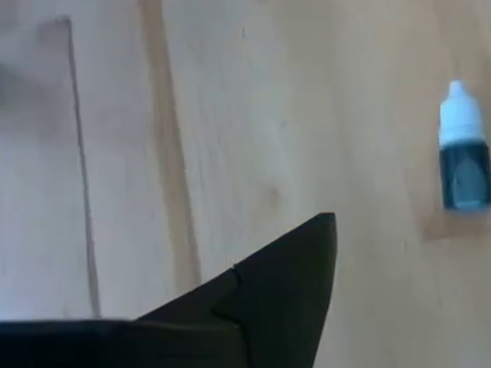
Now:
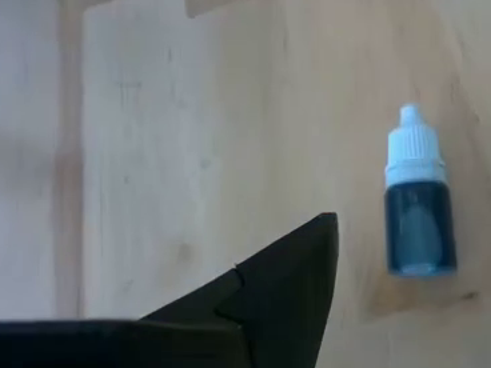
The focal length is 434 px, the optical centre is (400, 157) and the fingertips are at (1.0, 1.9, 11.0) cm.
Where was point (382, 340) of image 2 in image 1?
[435, 259]
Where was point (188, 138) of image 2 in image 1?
[267, 102]
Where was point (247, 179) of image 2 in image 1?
[320, 137]
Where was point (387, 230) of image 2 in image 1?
[442, 178]
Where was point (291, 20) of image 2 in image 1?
[348, 4]
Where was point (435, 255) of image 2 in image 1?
[481, 194]
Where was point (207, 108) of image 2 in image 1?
[280, 77]
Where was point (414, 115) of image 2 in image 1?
[460, 89]
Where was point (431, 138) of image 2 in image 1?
[474, 106]
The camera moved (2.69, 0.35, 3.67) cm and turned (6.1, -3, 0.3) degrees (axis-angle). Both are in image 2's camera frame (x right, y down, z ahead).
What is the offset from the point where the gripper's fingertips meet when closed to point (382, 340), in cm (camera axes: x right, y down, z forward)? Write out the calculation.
Same point in image 1: (435, 259)
Lens distortion: small
Without the rotation = (435, 259) rotated by (-6.1, 3, -0.3) degrees = (460, 310)
Shift in x = 460 - 382 = 78 px
Pixels from centre = 460 - 400 = 60 px
Depth = (focal length * move right - pixels from centre * move ahead) / shift = (434 * 2.69 - 60 * 3.67) / 78 = (1167.46 - 220.2) / 78 = 947.26 / 78 = 12.1 cm
Right of the camera = (x - centre x) * depth / focal length = (382 - 400) * 12.1 / 434 = -0.5 cm
Down from the camera = (y - centre y) * depth / focal length = (340 - 157) * 12.1 / 434 = 5.1 cm
From the fingertips = (right, down, depth) - fingertips = (-0.5, 5.1, 12.1) - (1.0, 1.9, 11.0) = (-1.5, 3.2, 1.1) cm
Would the fingertips close on that exact spot? no
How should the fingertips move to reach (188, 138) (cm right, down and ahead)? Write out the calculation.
Same point in image 1: (267, 102)
Lens distortion: small
Without the rotation = (267, 102) rotated by (-6.1, 3, -0.3) degrees = (292, 150)
Shift in x = 292 - 188 = 104 px
Pixels from centre = 292 - 400 = -108 px
Depth = (focal length * move right - pixels from centre * move ahead) / shift = (434 * 2.69 - (-108) * 3.67) / 104 = (1167.46 - (-396.36)) / 104 = 1563.82 / 104 = 15.0 cm
Right of the camera = (x - centre x) * depth / focal length = (188 - 400) * 15.0 / 434 = -7.3 cm
Down from the camera = (y - centre y) * depth / focal length = (138 - 157) * 15.0 / 434 = -0.7 cm
From the fingertips = (right, down, depth) - fingertips = (-7.3, -0.7, 15.0) - (1.0, 1.9, 11.0) = (-8.3, -2.6, 4.0) cm
Would the fingertips close on that exact spot? no
